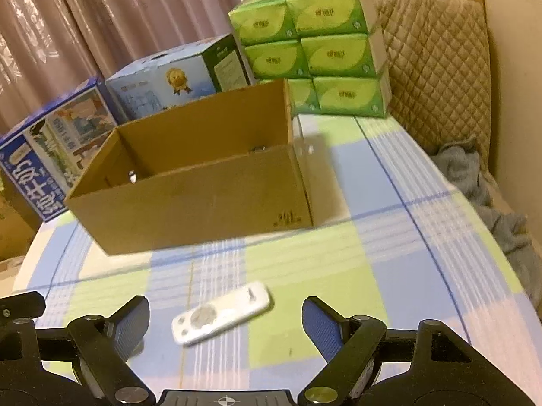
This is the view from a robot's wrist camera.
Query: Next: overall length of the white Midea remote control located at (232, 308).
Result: 116 millimetres
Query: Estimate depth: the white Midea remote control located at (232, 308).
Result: 344 millimetres
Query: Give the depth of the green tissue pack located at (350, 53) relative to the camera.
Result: 455 millimetres
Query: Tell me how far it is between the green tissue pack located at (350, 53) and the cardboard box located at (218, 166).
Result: 325 millimetres
